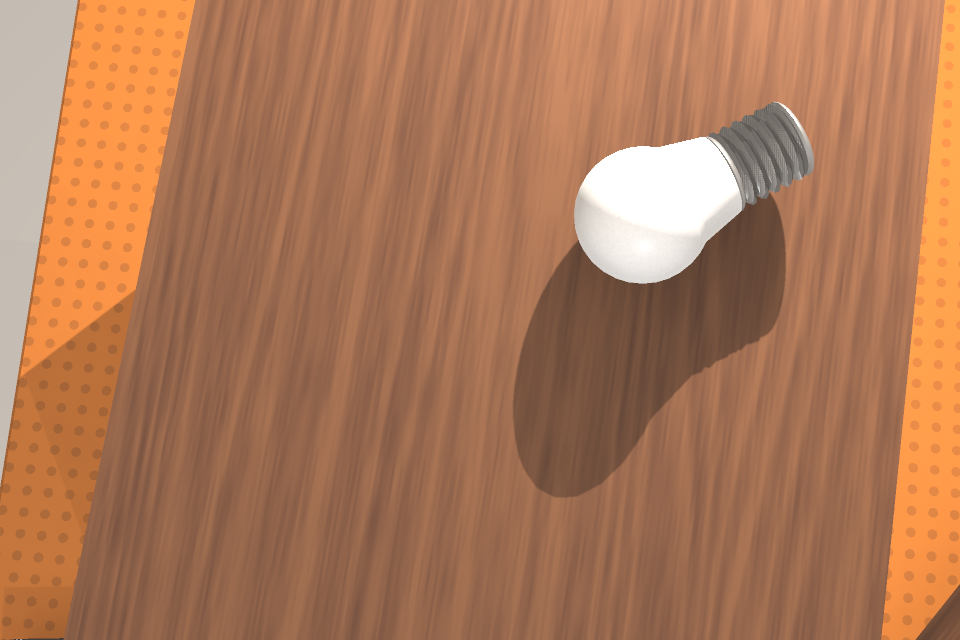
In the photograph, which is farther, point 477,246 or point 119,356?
point 119,356

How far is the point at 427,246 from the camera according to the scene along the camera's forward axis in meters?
0.474

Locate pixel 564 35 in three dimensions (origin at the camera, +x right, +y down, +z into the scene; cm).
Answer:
(2.8, -9.3, 48.8)

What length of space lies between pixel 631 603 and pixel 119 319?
0.420m

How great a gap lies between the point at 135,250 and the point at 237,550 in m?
0.373

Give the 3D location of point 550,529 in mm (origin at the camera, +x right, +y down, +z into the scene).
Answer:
(22, 64, 456)

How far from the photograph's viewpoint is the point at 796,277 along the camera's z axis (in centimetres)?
47.2

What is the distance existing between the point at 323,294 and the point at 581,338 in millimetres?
83

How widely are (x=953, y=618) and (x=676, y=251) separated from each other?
1.204 feet

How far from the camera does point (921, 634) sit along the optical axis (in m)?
0.749

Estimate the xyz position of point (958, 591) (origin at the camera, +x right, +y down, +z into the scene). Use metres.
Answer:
(0.241, 0.137, 0.749)

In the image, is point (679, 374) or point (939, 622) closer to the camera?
point (679, 374)

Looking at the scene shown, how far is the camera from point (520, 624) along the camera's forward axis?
0.451 metres

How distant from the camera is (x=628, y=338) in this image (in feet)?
1.536

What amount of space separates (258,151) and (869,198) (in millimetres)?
197

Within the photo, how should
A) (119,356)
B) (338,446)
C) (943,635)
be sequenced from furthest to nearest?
(119,356)
(943,635)
(338,446)

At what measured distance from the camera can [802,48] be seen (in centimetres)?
48.7

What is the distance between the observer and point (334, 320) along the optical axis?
1.540 ft

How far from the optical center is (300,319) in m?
0.470

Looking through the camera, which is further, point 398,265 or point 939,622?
point 939,622

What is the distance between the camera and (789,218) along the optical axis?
0.476 m

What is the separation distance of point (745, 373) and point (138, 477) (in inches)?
7.53

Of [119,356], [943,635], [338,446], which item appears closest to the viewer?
[338,446]
